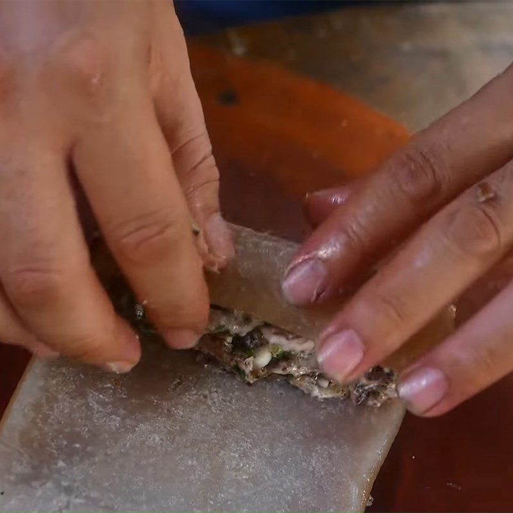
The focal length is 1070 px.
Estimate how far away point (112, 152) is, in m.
0.220
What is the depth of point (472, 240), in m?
0.252
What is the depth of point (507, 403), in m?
0.307
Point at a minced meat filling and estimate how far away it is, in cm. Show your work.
Pixel: (265, 352)
Opposite edges: (108, 290), (393, 395)
Span in the image = sqrt((393 - 108)**2 + (395 - 290)**2) = 304 px
Real span ~ 7.8 cm
Depth = focal length * real span / span in the image = 1070 * 7.8 / 304 = 27.5 cm
